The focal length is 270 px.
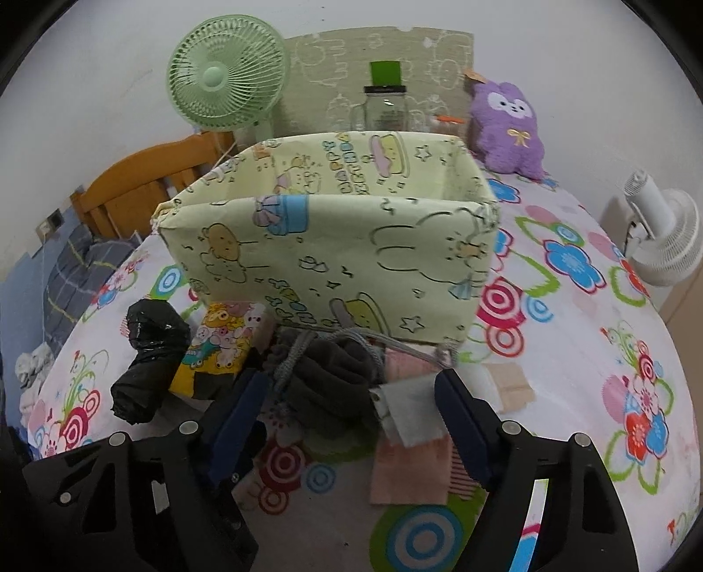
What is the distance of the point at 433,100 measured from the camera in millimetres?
425

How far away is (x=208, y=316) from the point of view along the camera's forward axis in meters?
0.17

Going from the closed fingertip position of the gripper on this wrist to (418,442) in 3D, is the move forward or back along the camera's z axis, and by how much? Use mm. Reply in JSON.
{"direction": "back", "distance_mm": 31}

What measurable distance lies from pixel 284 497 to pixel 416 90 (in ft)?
2.09

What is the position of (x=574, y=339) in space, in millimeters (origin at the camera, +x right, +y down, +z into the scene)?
(167, 28, 149)

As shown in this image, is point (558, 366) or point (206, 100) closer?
point (558, 366)

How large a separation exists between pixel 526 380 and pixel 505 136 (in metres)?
0.42

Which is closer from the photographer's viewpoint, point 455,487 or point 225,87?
point 455,487

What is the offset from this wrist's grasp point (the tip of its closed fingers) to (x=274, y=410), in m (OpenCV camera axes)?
(-0.045, 0.027, 0.016)

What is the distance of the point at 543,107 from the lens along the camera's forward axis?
357mm

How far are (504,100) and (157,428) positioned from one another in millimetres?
640

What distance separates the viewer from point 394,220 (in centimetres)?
10.3

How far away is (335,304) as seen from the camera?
0.15 m

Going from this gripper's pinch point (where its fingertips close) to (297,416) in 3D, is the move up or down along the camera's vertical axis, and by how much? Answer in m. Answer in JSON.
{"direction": "down", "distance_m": 0.024}

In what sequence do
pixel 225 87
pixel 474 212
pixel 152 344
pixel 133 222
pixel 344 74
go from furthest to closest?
pixel 133 222
pixel 344 74
pixel 225 87
pixel 152 344
pixel 474 212

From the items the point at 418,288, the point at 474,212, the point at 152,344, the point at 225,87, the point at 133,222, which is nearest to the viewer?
the point at 474,212

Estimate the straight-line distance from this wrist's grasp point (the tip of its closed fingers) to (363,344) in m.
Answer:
0.02

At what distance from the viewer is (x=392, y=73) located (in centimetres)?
31.2

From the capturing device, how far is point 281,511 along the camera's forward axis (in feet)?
0.34

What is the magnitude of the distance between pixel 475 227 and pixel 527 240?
0.20 m

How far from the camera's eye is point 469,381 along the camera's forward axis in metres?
0.12

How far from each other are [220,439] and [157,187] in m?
0.87

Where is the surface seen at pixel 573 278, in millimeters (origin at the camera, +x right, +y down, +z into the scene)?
(212, -22, 191)

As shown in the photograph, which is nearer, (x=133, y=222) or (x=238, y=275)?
(x=238, y=275)

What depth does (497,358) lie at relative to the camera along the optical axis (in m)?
0.15

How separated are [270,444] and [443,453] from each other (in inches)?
3.60

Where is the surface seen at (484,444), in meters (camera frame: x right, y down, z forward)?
(0.039, 0.042, 0.064)
